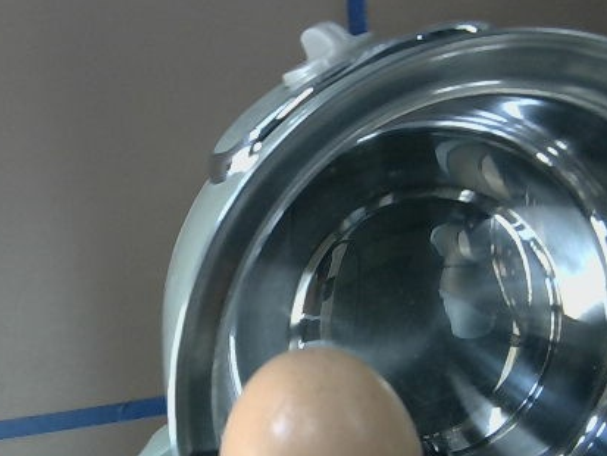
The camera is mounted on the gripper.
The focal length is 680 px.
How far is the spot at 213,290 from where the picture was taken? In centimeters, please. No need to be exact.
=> ~22 centimeters
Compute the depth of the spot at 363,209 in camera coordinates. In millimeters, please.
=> ~322 millimeters
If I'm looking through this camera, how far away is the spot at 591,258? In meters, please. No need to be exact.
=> ~0.31 meters
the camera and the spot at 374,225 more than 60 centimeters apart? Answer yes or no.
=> no
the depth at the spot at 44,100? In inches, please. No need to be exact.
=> ~13 inches
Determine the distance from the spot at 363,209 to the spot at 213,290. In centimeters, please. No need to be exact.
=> ~12 centimeters
